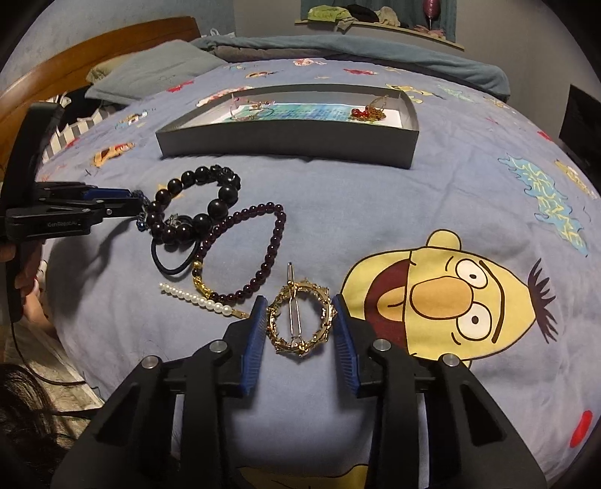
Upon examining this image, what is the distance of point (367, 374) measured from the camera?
6.5 cm

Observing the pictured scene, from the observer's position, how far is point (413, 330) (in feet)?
0.327

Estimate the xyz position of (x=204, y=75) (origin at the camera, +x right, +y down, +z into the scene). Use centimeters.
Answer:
(-39.1, -72.6, 72.3)

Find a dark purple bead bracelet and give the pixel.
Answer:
(263, 256)

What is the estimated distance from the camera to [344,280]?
119 millimetres

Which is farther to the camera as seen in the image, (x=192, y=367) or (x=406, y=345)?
(x=406, y=345)

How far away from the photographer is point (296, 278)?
0.408ft

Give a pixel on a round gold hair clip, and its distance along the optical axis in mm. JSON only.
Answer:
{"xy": [301, 320], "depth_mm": 113}

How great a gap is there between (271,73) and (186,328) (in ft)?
2.601

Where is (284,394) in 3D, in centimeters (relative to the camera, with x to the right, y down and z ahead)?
(-0.6, 6.9, 9.3)

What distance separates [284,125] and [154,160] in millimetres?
185

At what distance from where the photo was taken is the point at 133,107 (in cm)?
53.7

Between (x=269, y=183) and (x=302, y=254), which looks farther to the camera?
(x=269, y=183)

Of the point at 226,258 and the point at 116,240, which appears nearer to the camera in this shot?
the point at 226,258

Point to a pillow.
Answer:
(150, 72)

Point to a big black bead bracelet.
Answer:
[199,211]

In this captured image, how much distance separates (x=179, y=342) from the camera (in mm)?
112

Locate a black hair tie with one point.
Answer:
(173, 263)

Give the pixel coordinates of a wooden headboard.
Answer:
[94,56]

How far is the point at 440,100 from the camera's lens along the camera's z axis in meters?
0.384

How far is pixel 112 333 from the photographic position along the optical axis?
114 mm

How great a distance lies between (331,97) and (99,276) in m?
0.374
